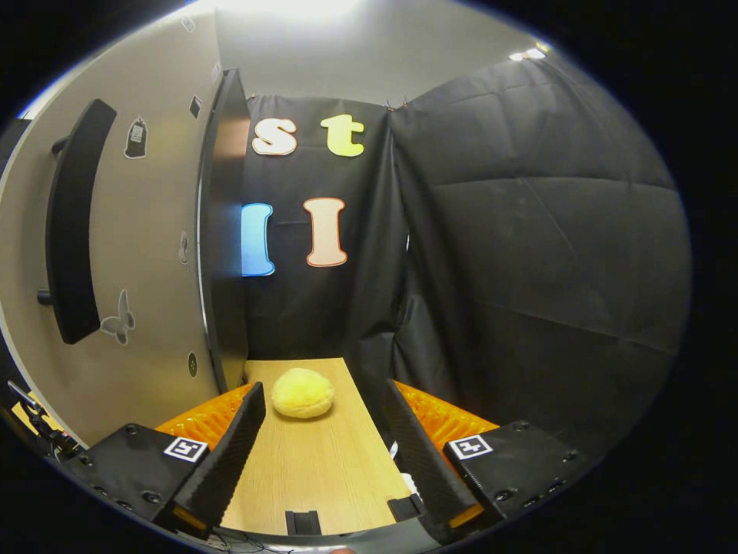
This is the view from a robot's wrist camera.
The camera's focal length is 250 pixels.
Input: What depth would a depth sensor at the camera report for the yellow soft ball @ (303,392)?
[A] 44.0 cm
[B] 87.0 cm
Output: A
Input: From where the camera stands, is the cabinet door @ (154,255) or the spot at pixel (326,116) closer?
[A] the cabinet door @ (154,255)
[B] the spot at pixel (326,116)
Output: A
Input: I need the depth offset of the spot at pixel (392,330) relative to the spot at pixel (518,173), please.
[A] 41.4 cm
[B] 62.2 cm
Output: A
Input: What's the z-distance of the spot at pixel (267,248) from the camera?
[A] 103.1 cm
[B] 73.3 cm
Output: B
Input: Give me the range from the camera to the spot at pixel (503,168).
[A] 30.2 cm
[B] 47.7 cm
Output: B
